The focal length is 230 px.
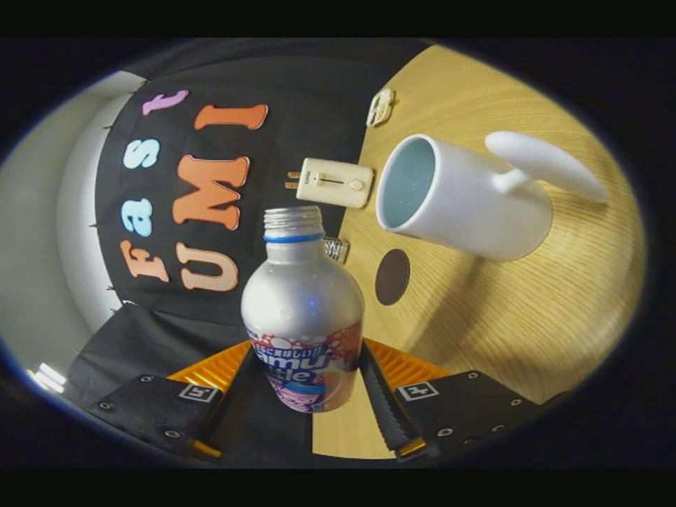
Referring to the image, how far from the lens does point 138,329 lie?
0.888 metres

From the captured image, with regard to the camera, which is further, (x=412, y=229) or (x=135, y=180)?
(x=135, y=180)

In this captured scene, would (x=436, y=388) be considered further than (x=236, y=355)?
No

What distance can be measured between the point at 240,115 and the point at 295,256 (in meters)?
0.872

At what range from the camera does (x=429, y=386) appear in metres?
0.072

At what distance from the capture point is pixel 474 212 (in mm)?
94

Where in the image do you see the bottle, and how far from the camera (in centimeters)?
[302, 303], 9.3 centimeters

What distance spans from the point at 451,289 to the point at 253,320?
16.7cm

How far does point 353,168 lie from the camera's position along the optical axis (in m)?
0.490

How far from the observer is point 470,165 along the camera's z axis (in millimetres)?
88

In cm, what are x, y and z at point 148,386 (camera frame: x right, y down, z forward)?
(-7.2, 6.1, 5.2)

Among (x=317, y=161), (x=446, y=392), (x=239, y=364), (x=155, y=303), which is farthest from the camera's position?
(x=155, y=303)

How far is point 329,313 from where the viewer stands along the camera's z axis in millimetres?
96

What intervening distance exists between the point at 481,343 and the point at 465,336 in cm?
2.0

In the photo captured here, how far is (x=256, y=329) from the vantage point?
3.78 inches

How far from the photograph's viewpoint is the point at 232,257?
0.933 metres

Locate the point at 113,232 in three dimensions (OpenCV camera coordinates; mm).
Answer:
(-1149, -152, 763)

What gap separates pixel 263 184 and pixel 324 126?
0.344 metres

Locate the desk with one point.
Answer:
[501, 310]
